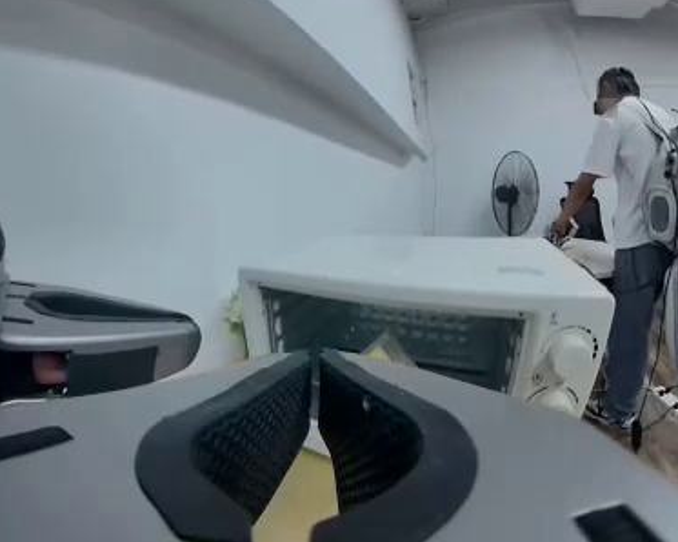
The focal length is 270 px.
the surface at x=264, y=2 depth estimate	345 mm
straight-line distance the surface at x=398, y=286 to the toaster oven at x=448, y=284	46 mm
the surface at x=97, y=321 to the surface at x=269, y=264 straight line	262 mm
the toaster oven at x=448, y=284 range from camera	257 mm
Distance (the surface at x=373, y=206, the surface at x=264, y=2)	1196 mm
